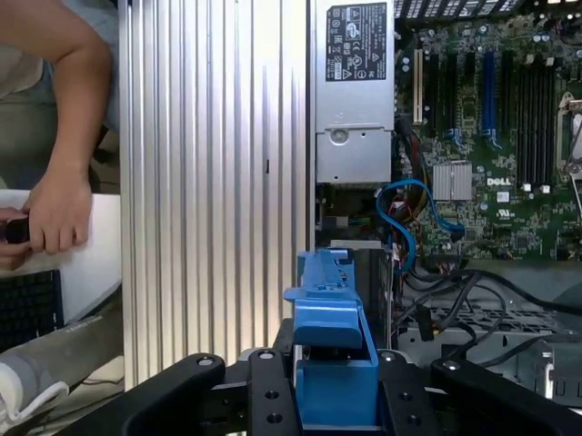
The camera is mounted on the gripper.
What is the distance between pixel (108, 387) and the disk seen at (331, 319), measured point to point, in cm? approx 69.5 centimetres
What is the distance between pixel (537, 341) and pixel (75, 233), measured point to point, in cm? approx 67.0 centimetres
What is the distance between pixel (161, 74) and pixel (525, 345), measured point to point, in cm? approx 53.5 centimetres
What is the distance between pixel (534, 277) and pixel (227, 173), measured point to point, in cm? approx 40.7 centimetres
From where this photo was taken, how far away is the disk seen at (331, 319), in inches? 4.3 inches, roughly.
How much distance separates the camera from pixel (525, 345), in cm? The depth is 33.5 centimetres.
